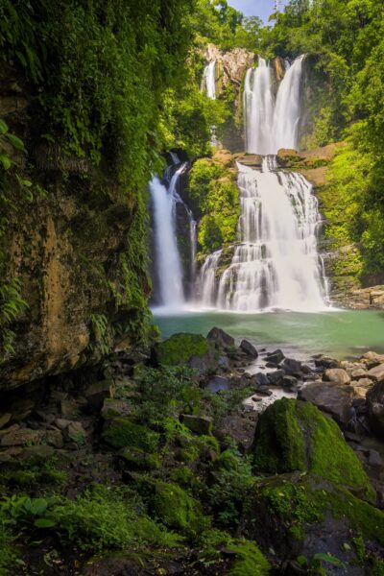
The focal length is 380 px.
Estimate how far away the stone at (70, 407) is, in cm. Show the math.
Opposite edges: (69, 399), (69, 419)
Physical span ≈ 28.5 cm
Apparent span = 419 - 399 = 20 px
Distance = focal length * physical span / apparent span = 380 * 28.5 / 20 = 541.5 cm
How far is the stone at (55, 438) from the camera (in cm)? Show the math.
Opposite edges: (55, 429), (55, 447)
Physical span ≈ 21.9 cm
Apparent span = 447 - 429 = 18 px
Distance = focal length * physical span / apparent span = 380 * 21.9 / 18 = 462.3 cm
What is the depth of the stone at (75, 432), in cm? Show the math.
Opposite edges: (77, 421), (77, 446)
Physical span ≈ 30.2 cm
Apparent span = 446 - 421 = 25 px
Distance = focal length * physical span / apparent span = 380 * 30.2 / 25 = 459.0 cm
